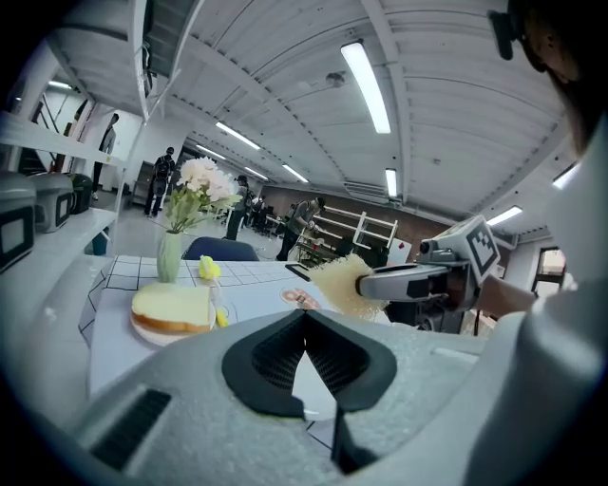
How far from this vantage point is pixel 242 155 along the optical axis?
461.2 centimetres

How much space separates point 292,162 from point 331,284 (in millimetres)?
4910

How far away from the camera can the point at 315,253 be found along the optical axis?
2.575 m

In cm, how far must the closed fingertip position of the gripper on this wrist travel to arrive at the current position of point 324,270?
6.1

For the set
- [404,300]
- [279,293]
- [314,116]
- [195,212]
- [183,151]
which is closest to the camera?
[404,300]

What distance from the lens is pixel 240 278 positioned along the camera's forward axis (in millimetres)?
437

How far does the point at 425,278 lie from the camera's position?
4.75 inches

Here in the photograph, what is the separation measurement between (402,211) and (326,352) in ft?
16.088

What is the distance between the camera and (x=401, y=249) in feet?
12.121

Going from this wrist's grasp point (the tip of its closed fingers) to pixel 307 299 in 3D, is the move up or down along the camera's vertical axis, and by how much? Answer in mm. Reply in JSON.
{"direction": "down", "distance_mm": 149}

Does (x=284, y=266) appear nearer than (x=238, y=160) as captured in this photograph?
Yes

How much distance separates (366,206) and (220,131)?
4.938 meters

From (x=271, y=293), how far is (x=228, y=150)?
5829 mm

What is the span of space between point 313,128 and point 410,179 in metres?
2.509

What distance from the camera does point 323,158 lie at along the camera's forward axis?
10.895 ft

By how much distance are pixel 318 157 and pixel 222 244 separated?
3.683m

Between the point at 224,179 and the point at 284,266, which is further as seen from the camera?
the point at 284,266

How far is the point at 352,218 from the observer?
4.503m

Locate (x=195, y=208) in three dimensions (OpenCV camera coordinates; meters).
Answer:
(-0.220, -0.065, 0.246)

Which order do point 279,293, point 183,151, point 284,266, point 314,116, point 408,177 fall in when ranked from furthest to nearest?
point 183,151, point 408,177, point 314,116, point 284,266, point 279,293

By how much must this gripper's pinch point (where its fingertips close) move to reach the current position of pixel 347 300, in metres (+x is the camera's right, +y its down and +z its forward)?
(0.041, 0.015, 0.042)

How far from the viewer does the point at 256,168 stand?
4818 mm

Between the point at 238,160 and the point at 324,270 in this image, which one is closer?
the point at 324,270

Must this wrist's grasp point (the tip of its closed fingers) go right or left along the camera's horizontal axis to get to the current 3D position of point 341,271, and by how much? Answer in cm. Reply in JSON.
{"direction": "right", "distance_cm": 3.5}

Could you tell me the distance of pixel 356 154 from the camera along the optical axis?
2872 mm

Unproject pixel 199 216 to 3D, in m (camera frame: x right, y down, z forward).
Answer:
(-0.223, -0.050, 0.267)

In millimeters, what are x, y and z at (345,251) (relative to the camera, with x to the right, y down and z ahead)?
(1241, 322, 4214)
